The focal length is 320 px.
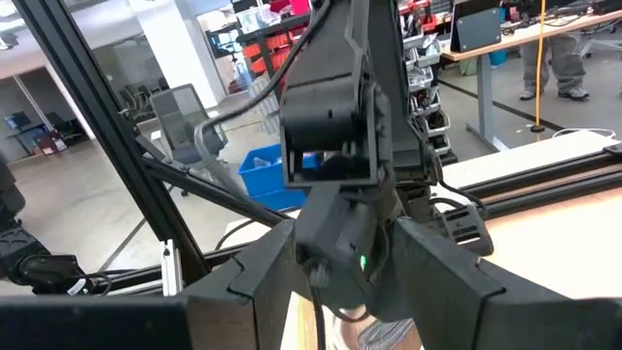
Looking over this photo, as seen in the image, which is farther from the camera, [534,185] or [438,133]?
[438,133]

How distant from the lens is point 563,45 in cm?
241.7

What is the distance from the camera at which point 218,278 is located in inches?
2.52

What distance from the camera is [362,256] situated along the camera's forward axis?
0.202 meters

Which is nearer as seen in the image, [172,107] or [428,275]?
[428,275]

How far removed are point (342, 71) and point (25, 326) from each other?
213 mm

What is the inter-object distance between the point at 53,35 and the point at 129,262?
7.514ft

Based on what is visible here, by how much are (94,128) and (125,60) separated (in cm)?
474.1

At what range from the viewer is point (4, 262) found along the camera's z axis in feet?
1.534

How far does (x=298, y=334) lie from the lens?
38.2 cm

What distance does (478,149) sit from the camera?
2.235m

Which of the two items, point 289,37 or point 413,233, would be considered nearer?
point 413,233

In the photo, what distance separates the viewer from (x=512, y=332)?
0.051 m

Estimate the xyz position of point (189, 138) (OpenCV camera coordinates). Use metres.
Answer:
(-1.152, -0.353, 2.907)

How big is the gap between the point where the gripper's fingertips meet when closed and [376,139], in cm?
12.0

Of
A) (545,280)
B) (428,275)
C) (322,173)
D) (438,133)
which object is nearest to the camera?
(428,275)

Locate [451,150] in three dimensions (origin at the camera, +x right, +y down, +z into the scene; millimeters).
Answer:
(1031, -195, 2318)

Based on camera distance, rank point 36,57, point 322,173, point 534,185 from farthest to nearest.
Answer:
point 36,57 > point 534,185 > point 322,173

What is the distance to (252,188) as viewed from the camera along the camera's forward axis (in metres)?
2.072

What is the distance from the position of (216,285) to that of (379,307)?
0.196 metres

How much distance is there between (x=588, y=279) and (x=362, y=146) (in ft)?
1.073

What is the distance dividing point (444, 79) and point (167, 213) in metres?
4.203

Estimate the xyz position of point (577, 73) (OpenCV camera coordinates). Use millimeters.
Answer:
(2130, -828, 2486)

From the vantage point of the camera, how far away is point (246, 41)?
227.7 centimetres

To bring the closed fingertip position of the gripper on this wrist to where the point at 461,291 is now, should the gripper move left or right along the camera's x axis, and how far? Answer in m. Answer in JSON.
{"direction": "right", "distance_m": 0.020}

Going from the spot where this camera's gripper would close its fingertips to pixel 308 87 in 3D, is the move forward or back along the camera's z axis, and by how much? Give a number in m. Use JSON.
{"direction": "forward", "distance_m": 0.116}

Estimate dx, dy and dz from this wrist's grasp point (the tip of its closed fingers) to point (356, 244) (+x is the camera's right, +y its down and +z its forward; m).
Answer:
(0.017, 0.025, 0.091)
